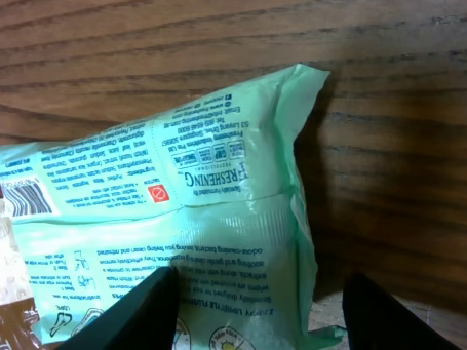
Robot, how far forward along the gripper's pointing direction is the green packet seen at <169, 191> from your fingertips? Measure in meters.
0.009
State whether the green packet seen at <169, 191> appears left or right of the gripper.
left
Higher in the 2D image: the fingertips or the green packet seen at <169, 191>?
the green packet seen at <169, 191>
